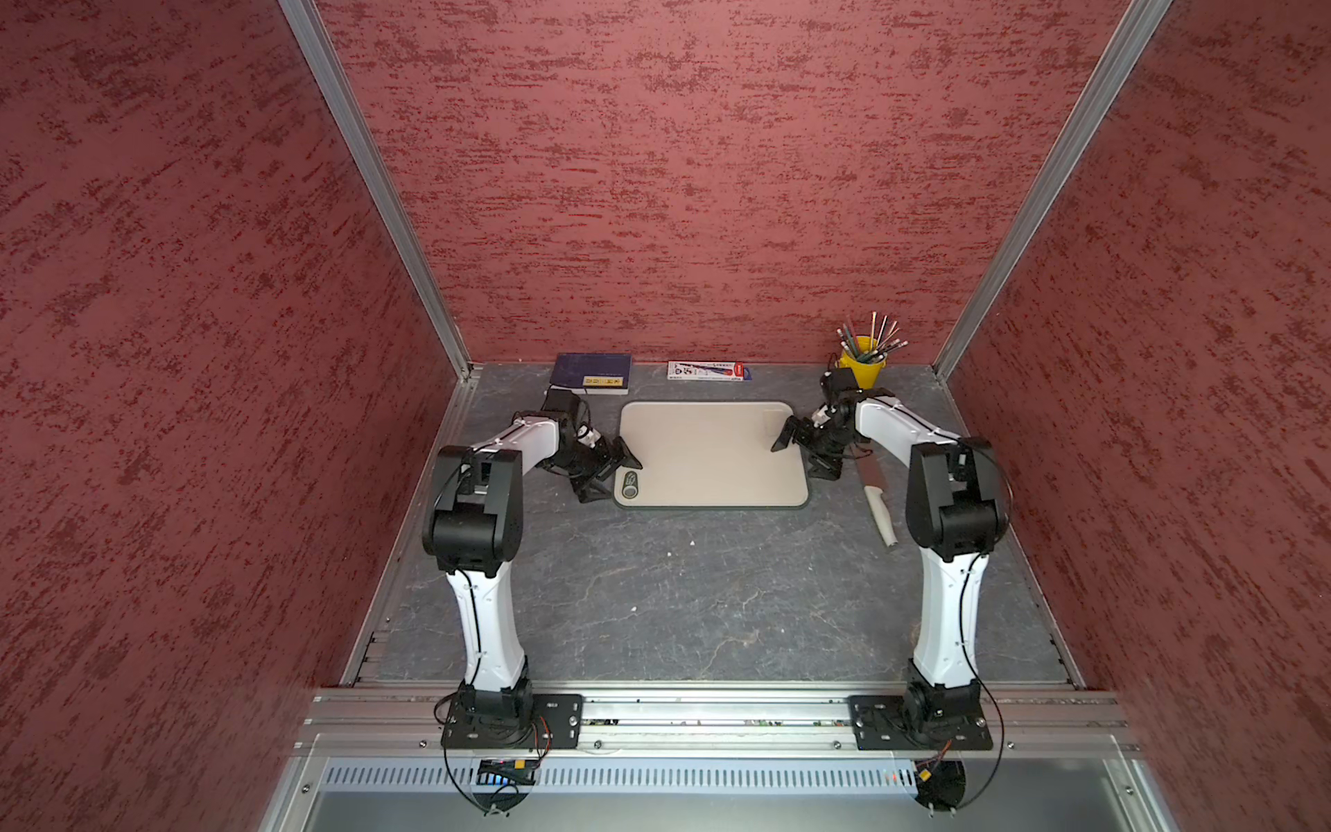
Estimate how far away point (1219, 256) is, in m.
0.630
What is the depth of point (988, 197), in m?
0.942
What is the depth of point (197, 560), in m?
0.583
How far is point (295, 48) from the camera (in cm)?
72.8
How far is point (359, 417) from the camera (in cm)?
87.7
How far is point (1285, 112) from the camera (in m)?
0.565
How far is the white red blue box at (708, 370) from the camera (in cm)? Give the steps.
Edges: (664, 370), (751, 370)
Actual span ≈ 21.1 cm
Apparent span = 751 − 664 = 87 px
Focal length ≈ 500 px
Distance from the camera = focal length × actual span / apparent span = 500 × 21.1 / 87 = 121.3 cm
